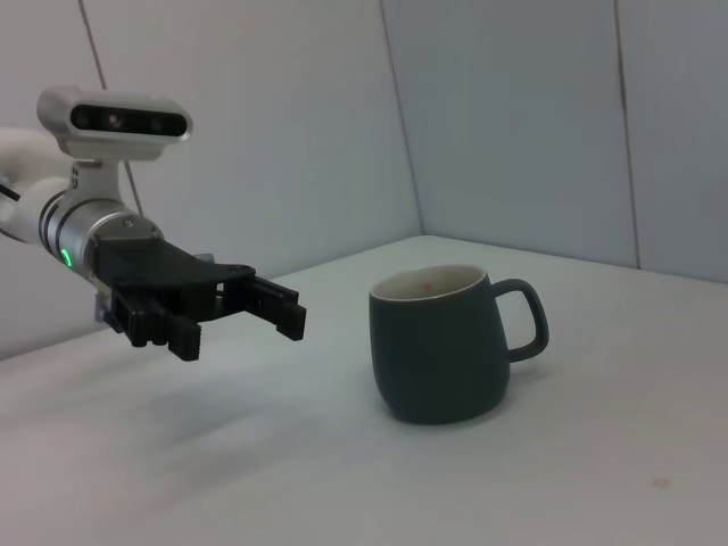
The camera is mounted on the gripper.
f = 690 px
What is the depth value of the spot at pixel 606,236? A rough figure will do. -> approx. 71 centimetres
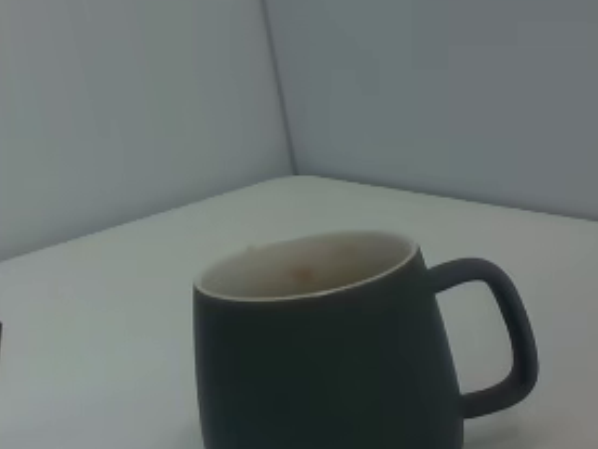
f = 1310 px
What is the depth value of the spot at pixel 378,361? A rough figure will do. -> approx. 44 centimetres
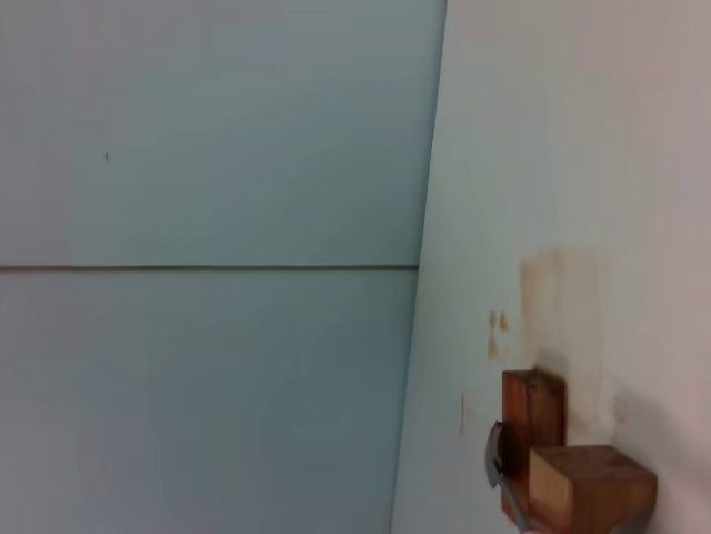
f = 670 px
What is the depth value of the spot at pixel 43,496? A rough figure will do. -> approx. 51 centimetres
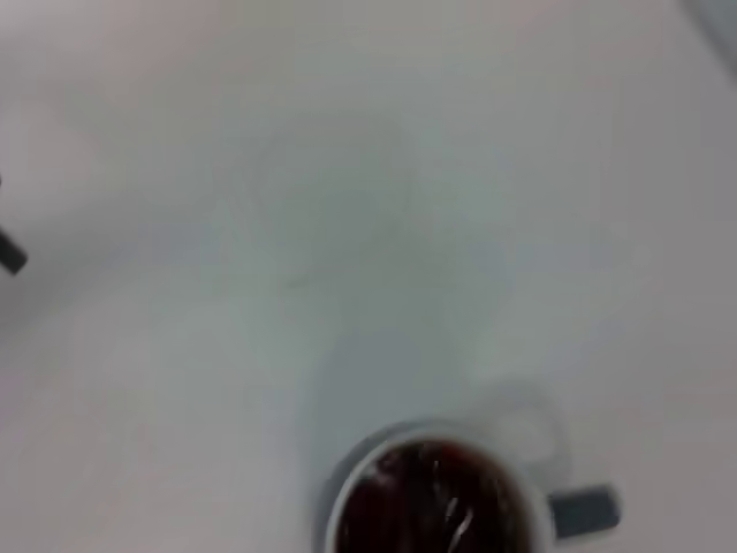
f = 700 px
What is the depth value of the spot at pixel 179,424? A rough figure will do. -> approx. 33 centimetres
